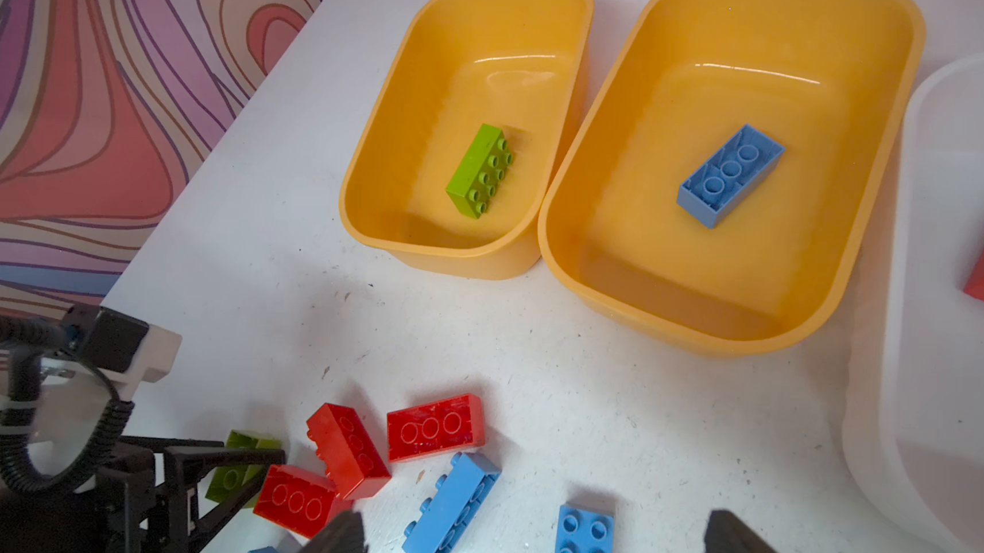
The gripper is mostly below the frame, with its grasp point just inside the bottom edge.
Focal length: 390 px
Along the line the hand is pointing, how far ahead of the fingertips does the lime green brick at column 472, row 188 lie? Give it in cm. The lime green brick at column 472, row 188 is 25.1 cm ahead.
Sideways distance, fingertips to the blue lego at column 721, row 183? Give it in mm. 130 mm to the right to line up with the blue lego at column 721, row 183.
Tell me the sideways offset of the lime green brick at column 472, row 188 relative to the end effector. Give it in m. Probably 0.042 m to the left.
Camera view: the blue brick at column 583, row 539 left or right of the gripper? Easy: right.
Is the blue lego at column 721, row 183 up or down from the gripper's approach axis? In the end effector's frame, pointing straight at the blue lego at column 721, row 183 requires the gripper to move up.
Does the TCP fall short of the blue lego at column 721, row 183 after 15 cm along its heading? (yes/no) yes
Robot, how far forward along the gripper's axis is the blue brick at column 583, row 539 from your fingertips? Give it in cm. Something like 8.0 cm.
